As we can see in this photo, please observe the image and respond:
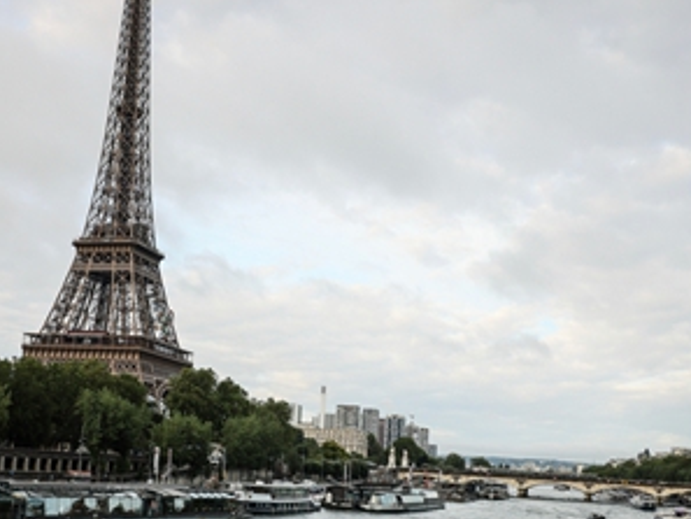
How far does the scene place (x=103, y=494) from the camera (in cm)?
6326

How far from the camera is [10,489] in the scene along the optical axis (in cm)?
5915

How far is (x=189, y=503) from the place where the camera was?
229 ft

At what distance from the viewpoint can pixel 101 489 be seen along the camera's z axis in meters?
69.8

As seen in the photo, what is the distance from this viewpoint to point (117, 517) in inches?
2462

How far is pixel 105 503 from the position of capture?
62.2m

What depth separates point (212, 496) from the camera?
240ft

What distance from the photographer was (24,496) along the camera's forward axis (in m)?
56.9

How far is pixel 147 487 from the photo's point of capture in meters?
79.2
